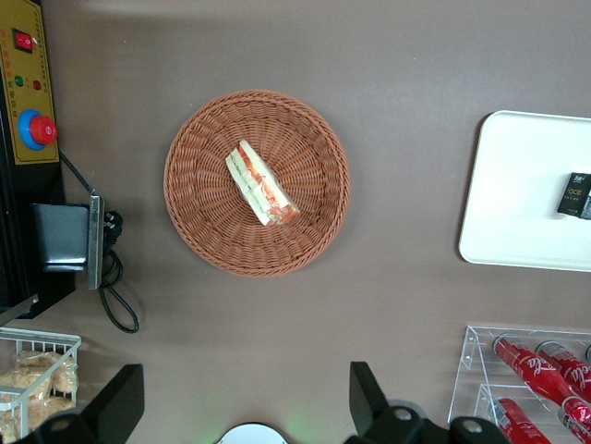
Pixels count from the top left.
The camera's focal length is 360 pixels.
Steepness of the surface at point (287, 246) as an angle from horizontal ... 39°
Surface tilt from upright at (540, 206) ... 90°
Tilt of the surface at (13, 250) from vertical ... 2°
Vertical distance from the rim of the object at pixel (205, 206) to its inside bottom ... 0.046 m
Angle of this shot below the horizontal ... 79°
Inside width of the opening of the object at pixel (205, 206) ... 0.271 m
